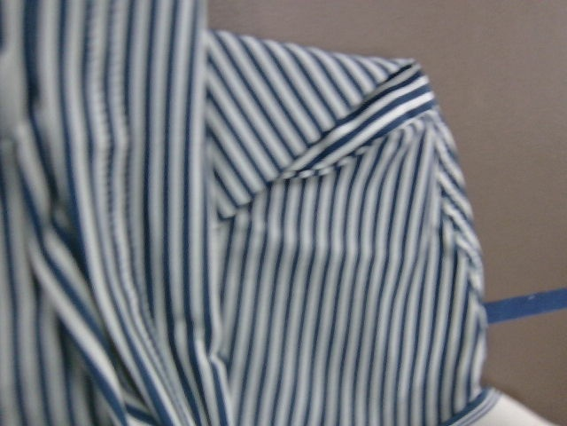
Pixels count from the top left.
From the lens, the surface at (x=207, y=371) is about 14 centimetres away.
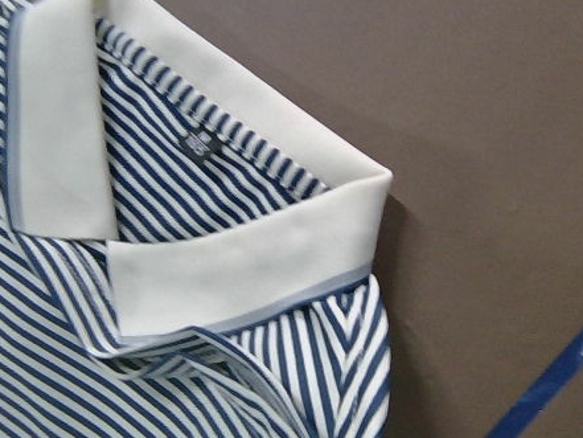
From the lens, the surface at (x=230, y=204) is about 26 centimetres away.
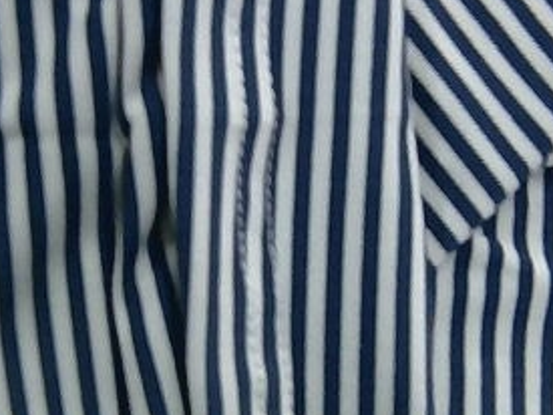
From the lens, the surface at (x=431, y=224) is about 18 centimetres away.
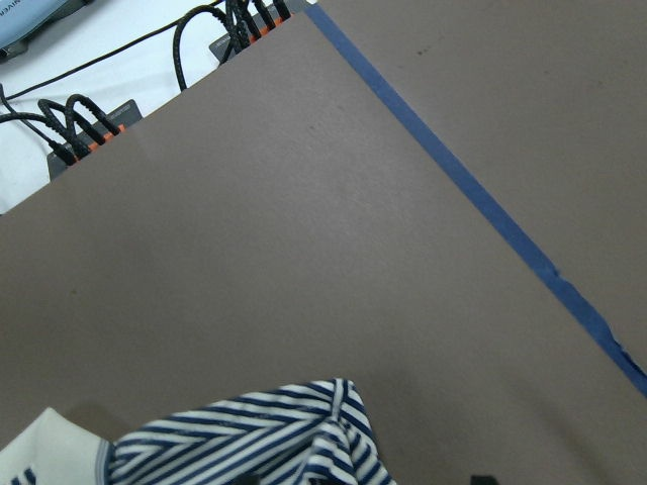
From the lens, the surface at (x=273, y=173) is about 27 centimetres away.
